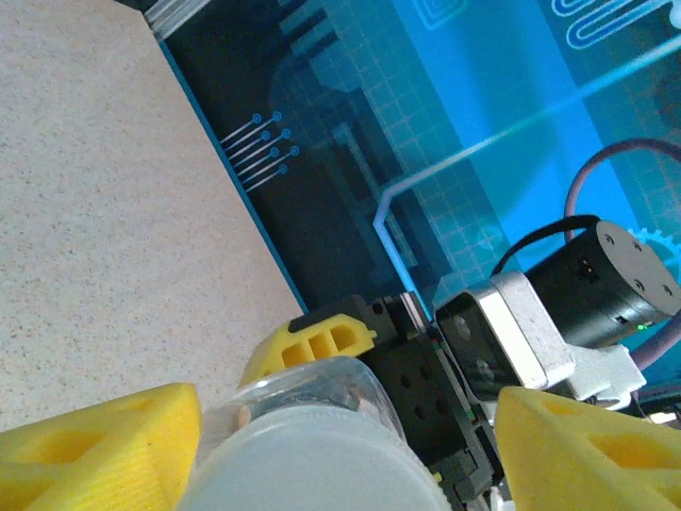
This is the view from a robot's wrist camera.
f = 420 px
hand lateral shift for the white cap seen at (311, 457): left: 5 mm
